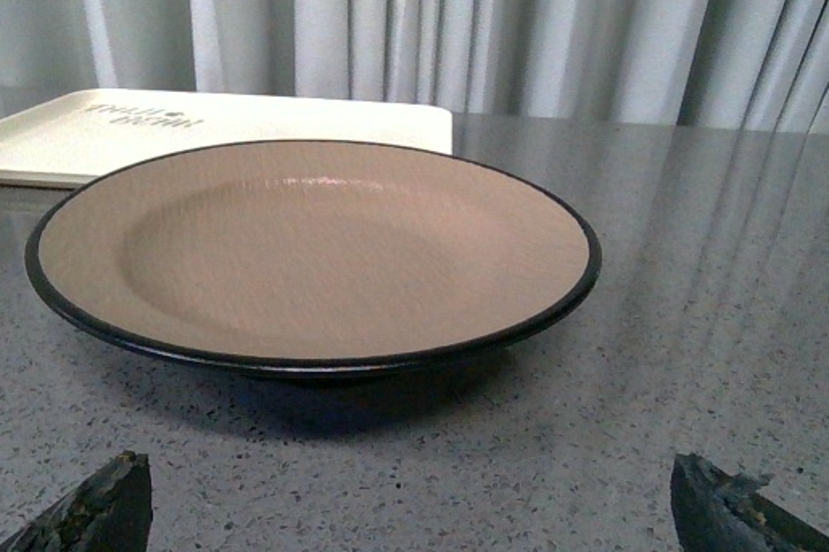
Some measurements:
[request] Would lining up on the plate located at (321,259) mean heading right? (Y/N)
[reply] N
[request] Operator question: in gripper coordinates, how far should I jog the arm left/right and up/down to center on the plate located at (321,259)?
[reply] left: 2.0 cm, then down: 5.2 cm
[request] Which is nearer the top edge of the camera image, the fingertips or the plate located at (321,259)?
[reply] the plate located at (321,259)
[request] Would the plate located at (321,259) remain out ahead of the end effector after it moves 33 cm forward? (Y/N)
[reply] N
